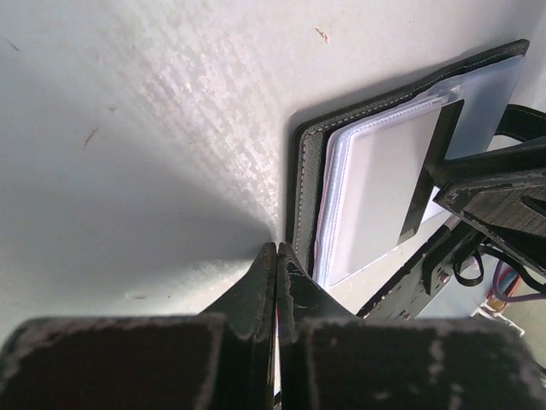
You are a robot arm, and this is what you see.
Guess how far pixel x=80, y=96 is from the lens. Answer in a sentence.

From the viewpoint of this photo, pixel x=80, y=96 is 7.8cm away.

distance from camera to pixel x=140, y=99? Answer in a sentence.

The scene depth at pixel x=140, y=99 is 8.6cm.

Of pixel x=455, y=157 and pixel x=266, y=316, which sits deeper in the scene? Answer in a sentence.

From the camera's viewpoint, the farther of pixel x=455, y=157 and pixel x=266, y=316 is pixel x=455, y=157.

